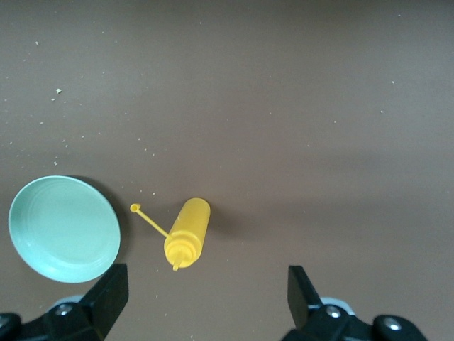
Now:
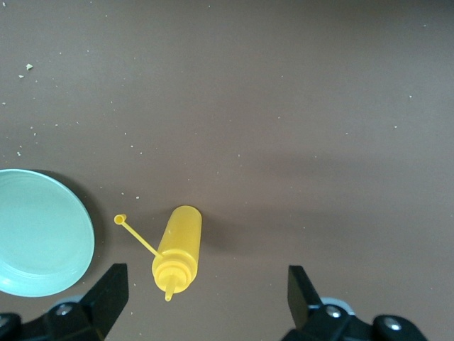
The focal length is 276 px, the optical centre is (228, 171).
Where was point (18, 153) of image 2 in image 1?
[55, 163]
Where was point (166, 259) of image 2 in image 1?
[174, 239]
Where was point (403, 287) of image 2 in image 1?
[407, 264]
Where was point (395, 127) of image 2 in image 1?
[381, 112]
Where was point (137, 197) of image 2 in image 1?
[153, 193]
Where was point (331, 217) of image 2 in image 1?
[329, 200]
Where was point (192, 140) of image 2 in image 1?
[196, 140]
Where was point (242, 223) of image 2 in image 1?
[246, 211]
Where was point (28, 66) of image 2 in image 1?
[58, 90]
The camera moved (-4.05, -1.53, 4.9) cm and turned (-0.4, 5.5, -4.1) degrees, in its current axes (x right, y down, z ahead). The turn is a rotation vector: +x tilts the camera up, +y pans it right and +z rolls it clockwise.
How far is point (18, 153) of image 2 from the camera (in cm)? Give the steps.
Same point in image 1: (55, 163)
Lens distortion: small
With the camera's turn undone = (55, 163) rotated by (0.4, -5.5, 4.1) degrees = (17, 146)
Disparity in y = 146 − 153 = -7 px, too small to triangulate
Estimated depth ≈ 39.3 cm
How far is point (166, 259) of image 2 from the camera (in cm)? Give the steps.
Same point in image 1: (174, 239)
Lens distortion: small
With the camera's turn undone = (174, 239) rotated by (0.4, -5.5, 4.1) degrees = (141, 234)
Disparity in x = 141 − 166 = -25 px
Pixels from centre = 141 − 228 = -87 px
Depth = (focal length × move right − pixels from centre × move ahead) / disparity = (276 × (-4.05) − (-87) × 4.9) / (-25) = (-1117.8 − (-426.3)) / (-25) = -691.5 / (-25) = 27.7 cm
